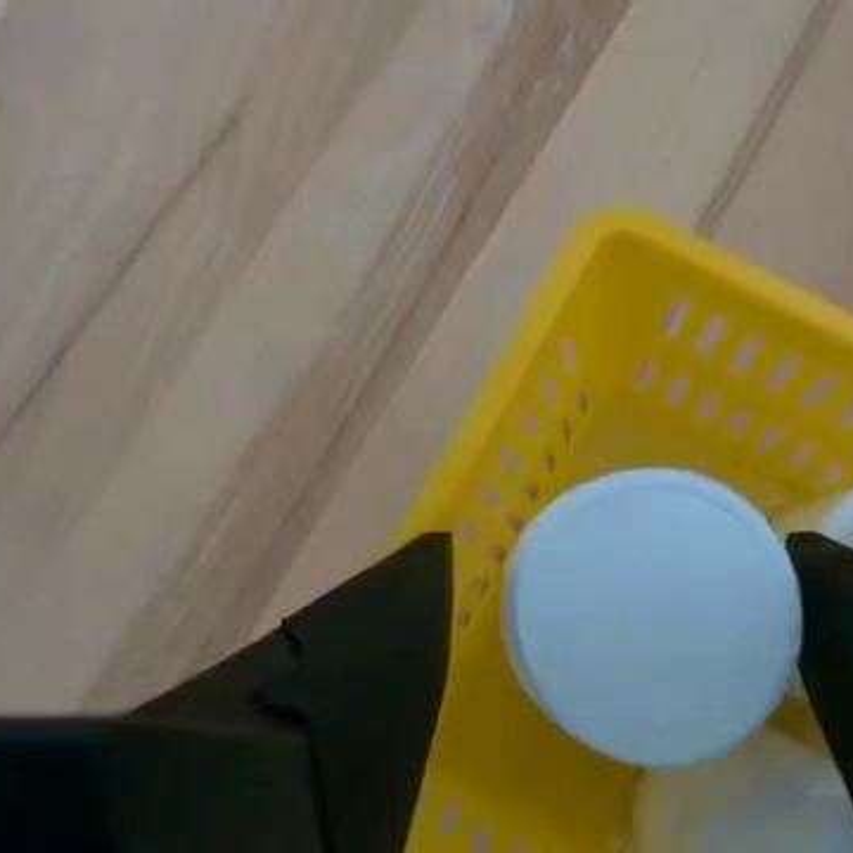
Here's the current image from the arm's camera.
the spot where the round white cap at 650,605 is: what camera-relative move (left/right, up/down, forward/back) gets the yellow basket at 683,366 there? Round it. Left 1 centimetre / down 3 centimetres / back 6 centimetres
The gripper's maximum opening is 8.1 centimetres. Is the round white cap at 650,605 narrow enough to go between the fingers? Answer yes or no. Yes
